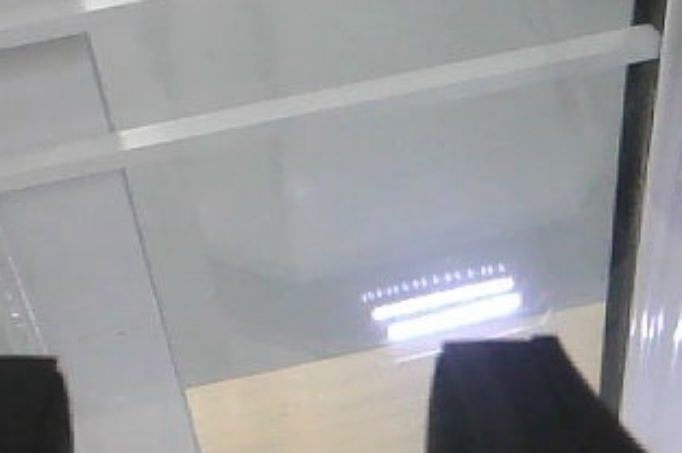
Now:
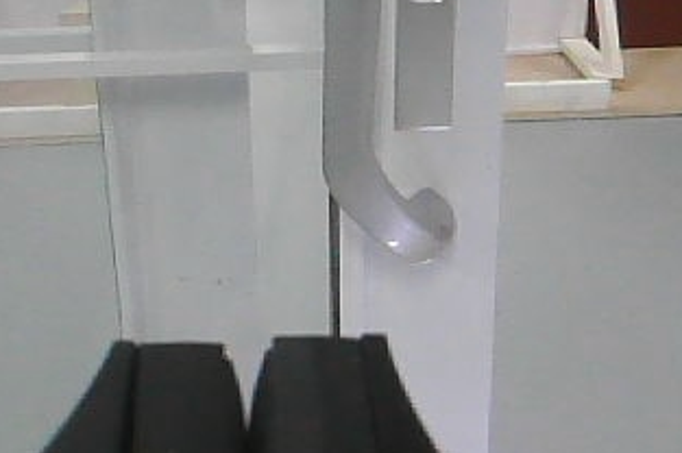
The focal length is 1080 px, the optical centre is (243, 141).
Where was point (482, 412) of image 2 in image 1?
[404, 407]
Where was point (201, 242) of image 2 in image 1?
[92, 334]
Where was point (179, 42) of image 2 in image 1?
[25, 160]
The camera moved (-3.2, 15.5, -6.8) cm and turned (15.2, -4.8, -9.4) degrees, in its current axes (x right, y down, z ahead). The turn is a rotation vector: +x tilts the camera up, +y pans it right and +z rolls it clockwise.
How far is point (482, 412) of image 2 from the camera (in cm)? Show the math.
In image 1: (404, 407)
Lens distortion: small
Corrected for the turn = (404, 407) rotated by (-15.2, 4.8, 9.4) degrees = (445, 782)
Disparity in y = 782 - 412 = 370 px
Pixels from centre = 782 - 141 = 641 px
Depth = (focal length * move down - pixels from centre * move ahead) / disparity = (1080 * 15.5 - 641 * (-6.8)) / 370 = (16740 - (-4358.8)) / 370 = 21098.8 / 370 = 57.0 cm
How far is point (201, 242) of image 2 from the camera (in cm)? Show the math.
In image 1: (92, 334)
Lens distortion: small
Corrected for the turn = (92, 334) rotated by (-15.2, 4.8, 9.4) degrees = (118, 624)
Disparity in y = 624 - 242 = 382 px
Pixels from centre = 624 - 141 = 483 px
Depth = (focal length * move down - pixels from centre * move ahead) / disparity = (1080 * 15.5 - 483 * (-6.8)) / 382 = (16740 - (-3284.4)) / 382 = 20024.4 / 382 = 52.4 cm
